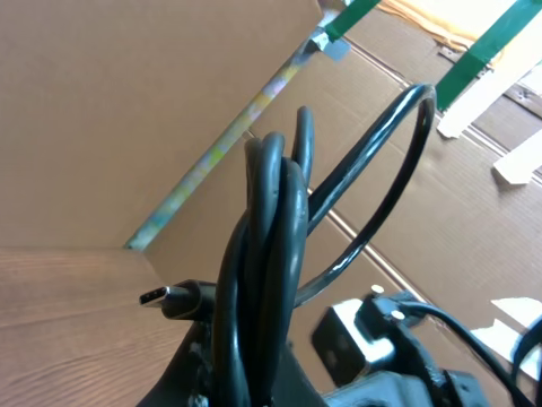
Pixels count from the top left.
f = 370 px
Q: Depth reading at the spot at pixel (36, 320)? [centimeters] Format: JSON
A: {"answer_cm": 58.9}
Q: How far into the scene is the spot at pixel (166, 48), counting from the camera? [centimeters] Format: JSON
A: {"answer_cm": 59.2}
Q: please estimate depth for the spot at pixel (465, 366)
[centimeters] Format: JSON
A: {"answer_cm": 69.2}
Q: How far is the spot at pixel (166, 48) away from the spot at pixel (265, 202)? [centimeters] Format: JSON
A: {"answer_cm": 60.1}
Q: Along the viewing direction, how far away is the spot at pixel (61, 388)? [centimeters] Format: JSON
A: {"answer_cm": 53.3}
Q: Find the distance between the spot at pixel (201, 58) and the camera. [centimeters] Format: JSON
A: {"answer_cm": 66.1}
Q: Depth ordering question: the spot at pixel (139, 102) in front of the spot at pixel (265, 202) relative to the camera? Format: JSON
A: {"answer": false}
